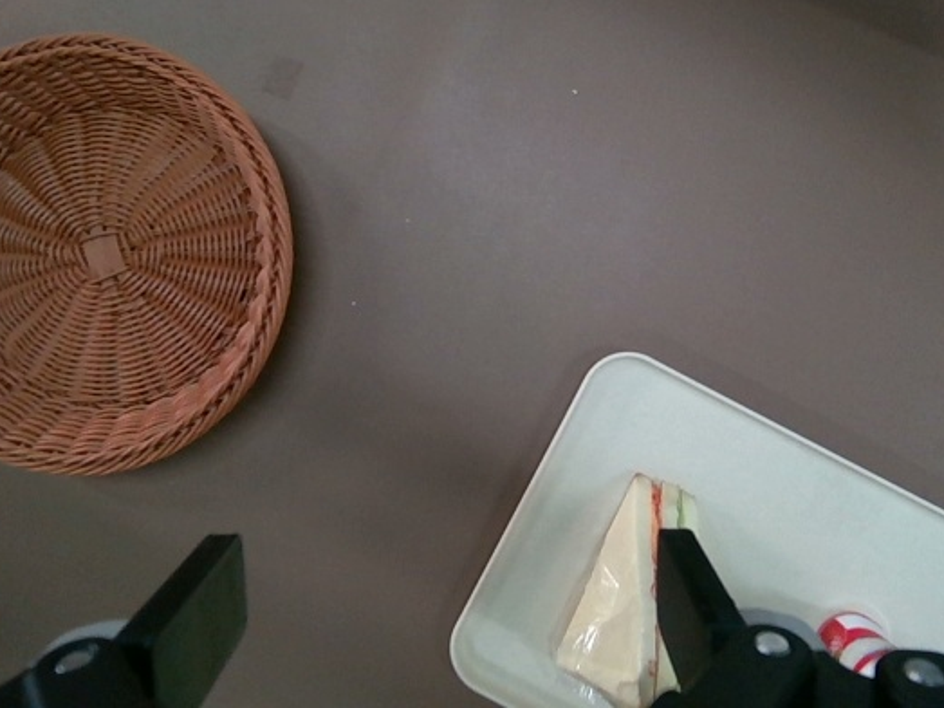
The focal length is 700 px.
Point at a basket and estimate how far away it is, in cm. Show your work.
Pixel: (105, 233)
Edge pixels: (103, 37), (103, 474)
Apparent size = 474 - 37 = 437 px
Actual size ≈ 29.0 cm
Distance from the camera = focal length × actual size / apparent size = 700 × 29.0 / 437 = 46.5 cm
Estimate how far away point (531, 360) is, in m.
0.506
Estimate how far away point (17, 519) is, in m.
0.516
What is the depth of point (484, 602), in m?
0.498
